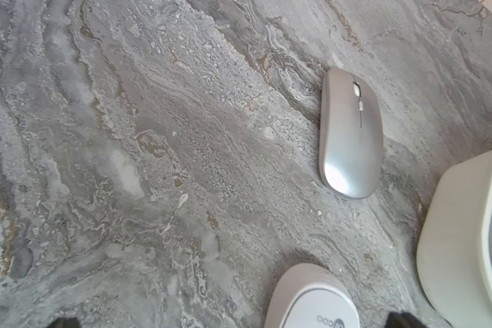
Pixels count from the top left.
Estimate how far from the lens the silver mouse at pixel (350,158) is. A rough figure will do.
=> 25 centimetres.
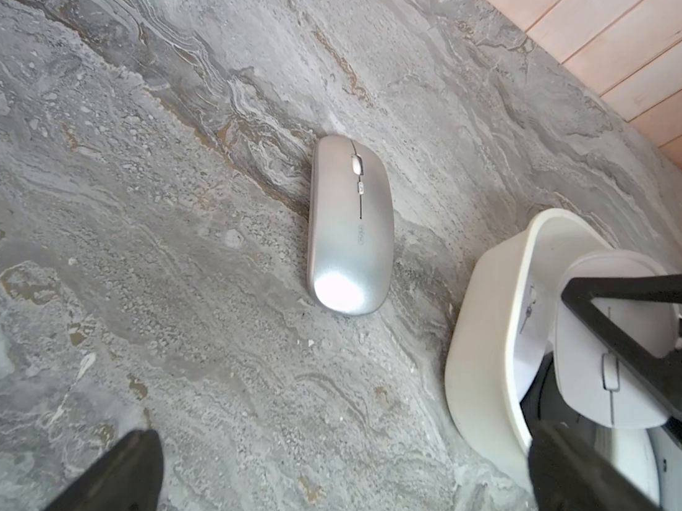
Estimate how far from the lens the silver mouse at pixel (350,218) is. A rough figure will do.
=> 25 centimetres.
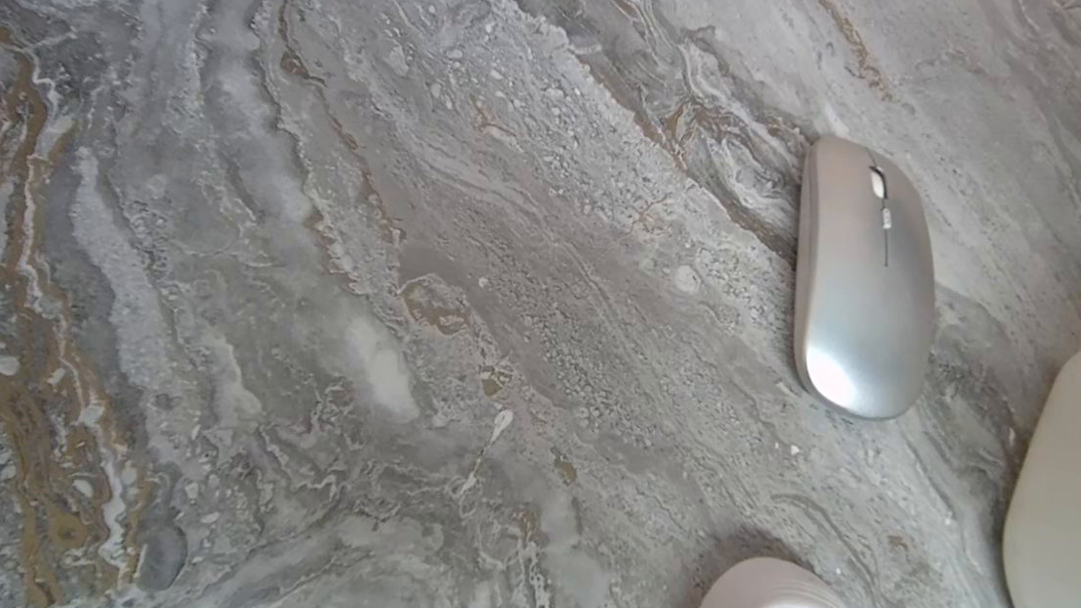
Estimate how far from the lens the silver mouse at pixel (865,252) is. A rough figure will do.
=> 24 centimetres.
